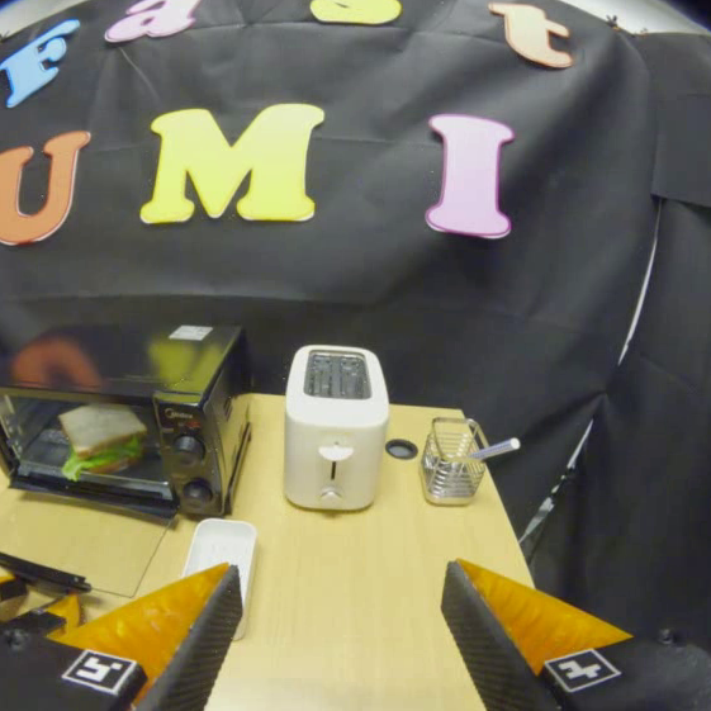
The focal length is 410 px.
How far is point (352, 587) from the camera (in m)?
0.40
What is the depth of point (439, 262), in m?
0.71
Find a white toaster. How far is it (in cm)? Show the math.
Position in the image: (336, 427)
Edges: (286, 425), (386, 430)
Size in the image = √((386 - 286)² + (430 - 425)²) = 100 px
Real size ≈ 11.1 cm
Depth = focal length · real size / size in the image = 410 · 11.1 / 100 = 45.5 cm
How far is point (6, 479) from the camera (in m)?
0.49
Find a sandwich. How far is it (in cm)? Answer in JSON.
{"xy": [104, 431], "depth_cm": 46.1}
